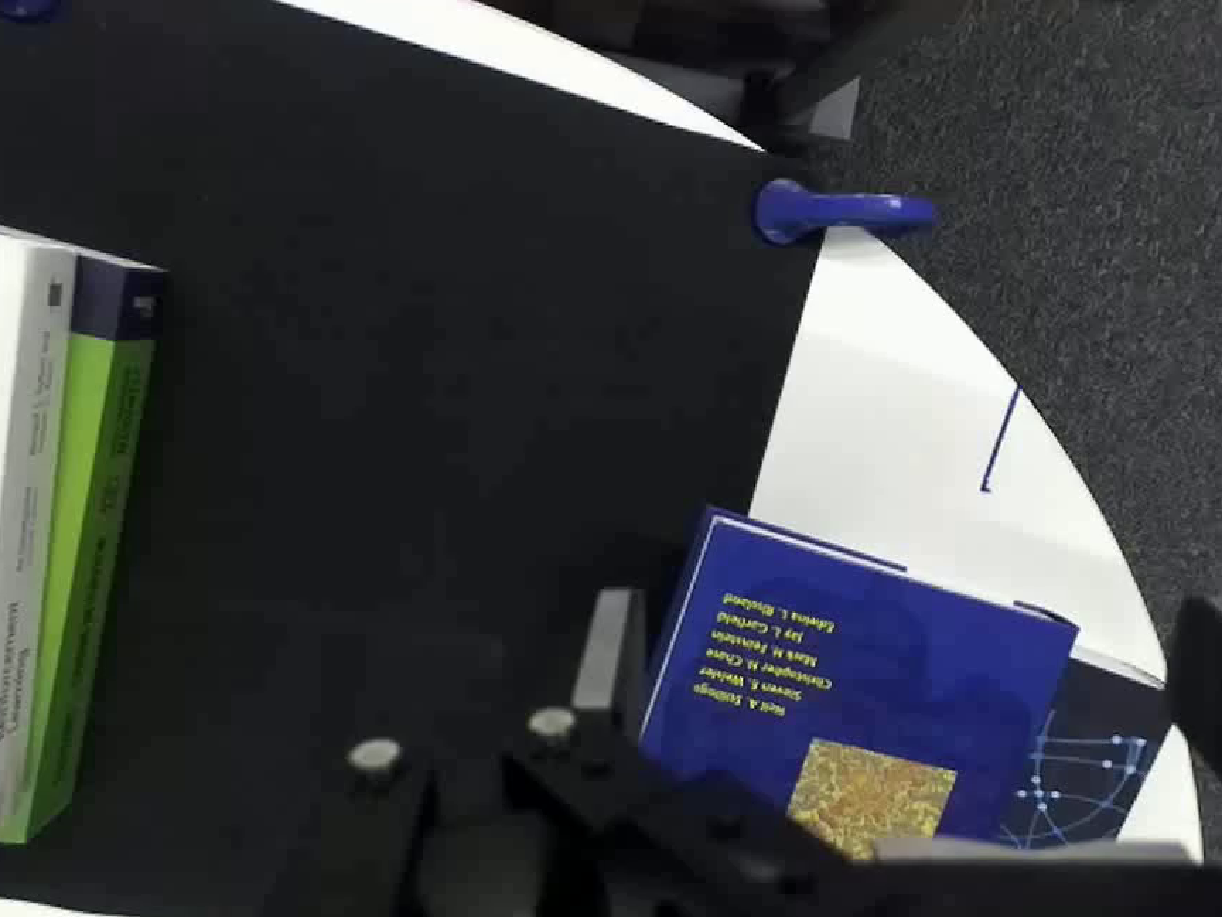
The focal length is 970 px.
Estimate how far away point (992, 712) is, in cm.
44.5
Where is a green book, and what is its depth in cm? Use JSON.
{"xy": [88, 596], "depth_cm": 41.8}
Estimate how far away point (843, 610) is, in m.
0.421
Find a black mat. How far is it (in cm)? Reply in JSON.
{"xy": [416, 395], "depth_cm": 44.7}
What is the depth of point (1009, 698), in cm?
44.6
